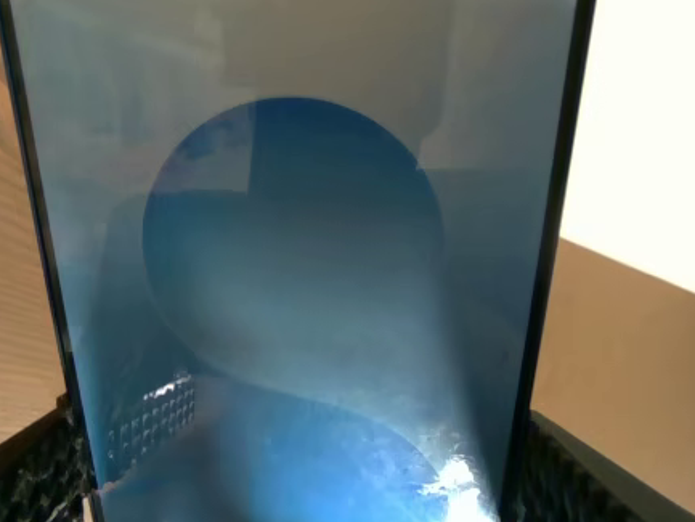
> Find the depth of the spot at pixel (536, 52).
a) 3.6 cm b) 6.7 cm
b
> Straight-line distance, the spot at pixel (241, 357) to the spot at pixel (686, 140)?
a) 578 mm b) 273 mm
a
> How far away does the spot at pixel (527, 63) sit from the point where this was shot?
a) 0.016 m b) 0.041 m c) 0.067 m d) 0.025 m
c
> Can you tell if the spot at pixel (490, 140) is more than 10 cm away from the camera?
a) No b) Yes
a
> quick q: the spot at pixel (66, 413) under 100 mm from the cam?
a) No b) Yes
b
